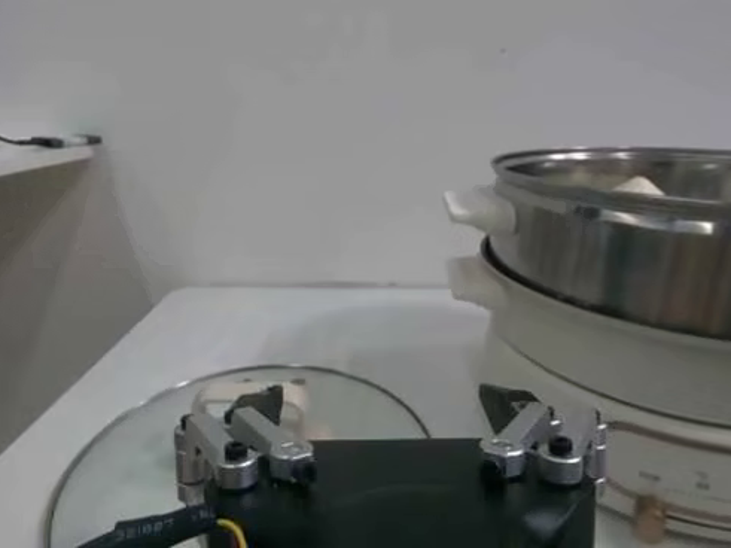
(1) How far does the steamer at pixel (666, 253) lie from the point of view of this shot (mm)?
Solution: Approximately 260 millimetres
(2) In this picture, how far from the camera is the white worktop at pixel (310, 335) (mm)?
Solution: Approximately 584 millimetres
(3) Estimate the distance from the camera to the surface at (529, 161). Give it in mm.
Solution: Approximately 449 millimetres
